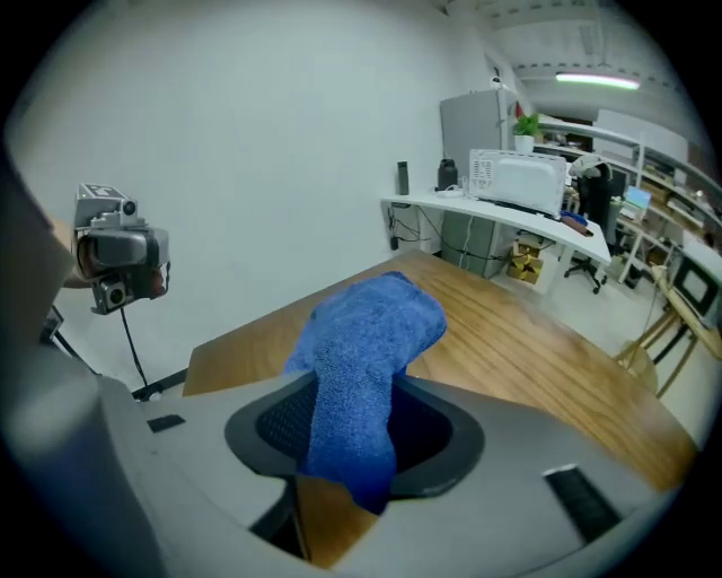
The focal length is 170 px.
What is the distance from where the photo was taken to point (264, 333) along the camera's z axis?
0.308m

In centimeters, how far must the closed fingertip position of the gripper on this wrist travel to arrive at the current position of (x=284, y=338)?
22.5

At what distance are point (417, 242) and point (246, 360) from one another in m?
1.350

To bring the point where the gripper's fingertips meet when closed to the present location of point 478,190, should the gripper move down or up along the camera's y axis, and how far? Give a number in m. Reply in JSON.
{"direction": "up", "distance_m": 0.548}

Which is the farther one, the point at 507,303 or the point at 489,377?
the point at 507,303

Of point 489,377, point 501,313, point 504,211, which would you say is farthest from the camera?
point 504,211

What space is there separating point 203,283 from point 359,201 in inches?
43.52

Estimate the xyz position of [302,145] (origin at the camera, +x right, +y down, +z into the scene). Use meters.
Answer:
(-0.299, -0.780, 0.751)

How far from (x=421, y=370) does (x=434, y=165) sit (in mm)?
1553

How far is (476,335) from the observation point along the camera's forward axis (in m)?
0.218

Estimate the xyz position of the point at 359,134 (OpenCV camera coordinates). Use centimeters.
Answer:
(1.0, -93.0, 83.6)

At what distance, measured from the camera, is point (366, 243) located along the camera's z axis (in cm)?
121.7

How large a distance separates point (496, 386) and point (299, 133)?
120.3 cm

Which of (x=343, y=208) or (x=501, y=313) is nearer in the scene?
(x=501, y=313)

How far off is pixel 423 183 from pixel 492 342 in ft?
4.500

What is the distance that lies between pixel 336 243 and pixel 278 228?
38.4 cm

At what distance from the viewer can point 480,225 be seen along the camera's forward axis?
1149mm

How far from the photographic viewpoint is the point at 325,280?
47.56 inches

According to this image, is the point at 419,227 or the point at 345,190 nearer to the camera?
the point at 345,190

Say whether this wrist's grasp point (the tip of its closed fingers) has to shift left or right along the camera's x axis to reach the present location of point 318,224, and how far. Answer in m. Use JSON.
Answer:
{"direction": "left", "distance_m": 0.234}

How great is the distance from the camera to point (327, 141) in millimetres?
793

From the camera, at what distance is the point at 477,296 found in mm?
279

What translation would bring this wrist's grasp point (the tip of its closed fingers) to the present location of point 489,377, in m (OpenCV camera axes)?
(0.170, 0.059, 0.062)

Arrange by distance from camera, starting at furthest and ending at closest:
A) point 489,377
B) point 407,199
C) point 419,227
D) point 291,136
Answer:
point 419,227
point 407,199
point 291,136
point 489,377

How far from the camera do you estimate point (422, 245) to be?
50.41 inches

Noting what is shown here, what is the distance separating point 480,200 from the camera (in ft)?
2.357

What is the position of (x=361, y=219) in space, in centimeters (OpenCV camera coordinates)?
(2.6, -46.5, 111.7)
